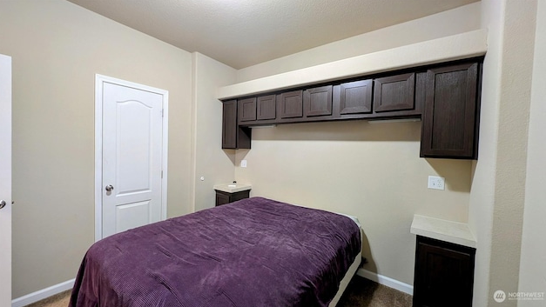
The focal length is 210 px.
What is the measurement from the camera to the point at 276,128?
322 centimetres

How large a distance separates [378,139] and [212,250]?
79.9 inches

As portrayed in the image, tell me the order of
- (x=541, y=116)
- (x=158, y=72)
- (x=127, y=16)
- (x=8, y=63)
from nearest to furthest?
(x=541, y=116) < (x=8, y=63) < (x=127, y=16) < (x=158, y=72)

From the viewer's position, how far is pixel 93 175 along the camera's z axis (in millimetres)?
2266

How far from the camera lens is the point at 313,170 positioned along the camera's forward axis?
112 inches

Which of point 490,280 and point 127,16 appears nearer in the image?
point 490,280

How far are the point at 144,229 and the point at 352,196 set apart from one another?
220cm

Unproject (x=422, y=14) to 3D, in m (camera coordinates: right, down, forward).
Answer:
(1.50, -1.40, 2.08)

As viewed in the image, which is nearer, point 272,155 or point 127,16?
point 127,16

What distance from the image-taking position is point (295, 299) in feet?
3.74

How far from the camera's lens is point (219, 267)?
50.9 inches

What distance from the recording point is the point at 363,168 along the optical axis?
2.45 metres

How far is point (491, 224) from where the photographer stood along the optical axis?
1.26m

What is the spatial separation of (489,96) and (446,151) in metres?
0.51

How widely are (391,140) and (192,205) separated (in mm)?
2805

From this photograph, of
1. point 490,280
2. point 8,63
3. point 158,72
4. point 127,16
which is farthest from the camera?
point 158,72

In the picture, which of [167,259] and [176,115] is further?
[176,115]

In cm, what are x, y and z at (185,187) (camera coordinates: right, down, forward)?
(-131, 51, 313)

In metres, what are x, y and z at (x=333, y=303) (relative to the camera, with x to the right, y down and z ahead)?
(0.49, 1.20, 1.66)

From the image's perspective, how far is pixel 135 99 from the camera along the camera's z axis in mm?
2550

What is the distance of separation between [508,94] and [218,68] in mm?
3307

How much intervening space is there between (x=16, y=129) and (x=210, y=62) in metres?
2.26

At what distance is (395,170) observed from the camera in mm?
2255
